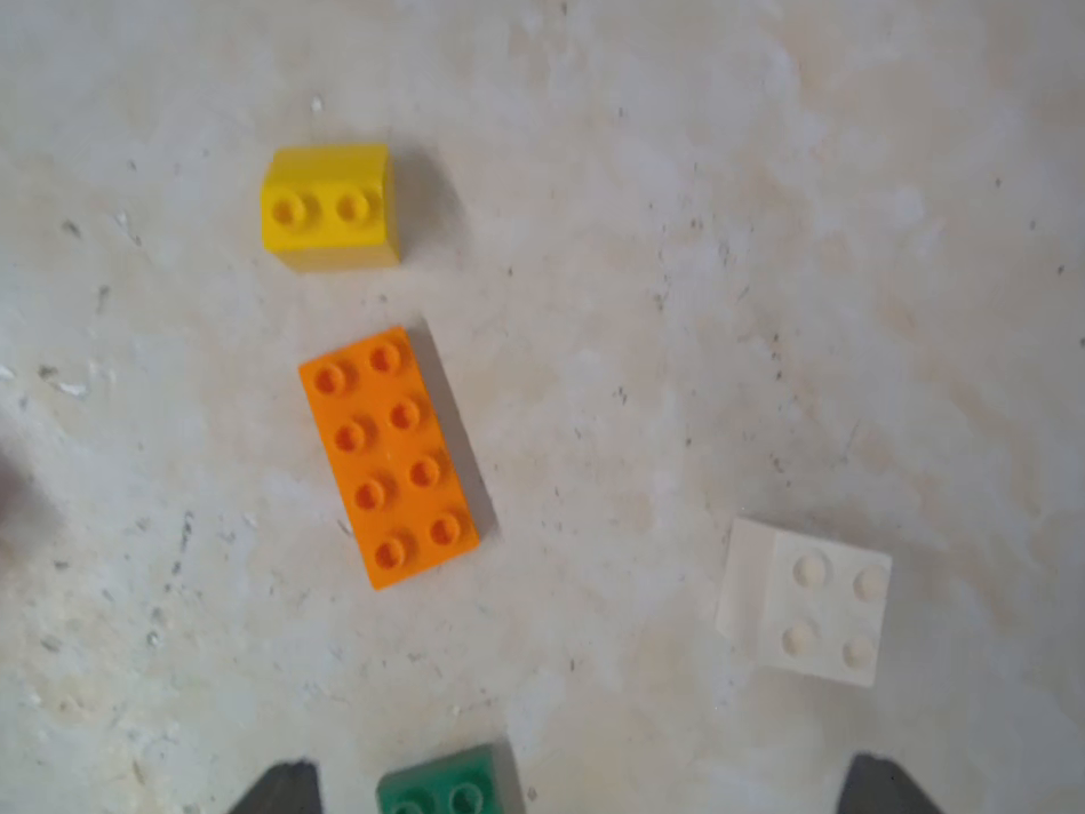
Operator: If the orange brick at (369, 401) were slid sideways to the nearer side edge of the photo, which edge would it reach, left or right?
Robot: left
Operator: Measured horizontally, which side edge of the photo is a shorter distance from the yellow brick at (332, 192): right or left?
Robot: left
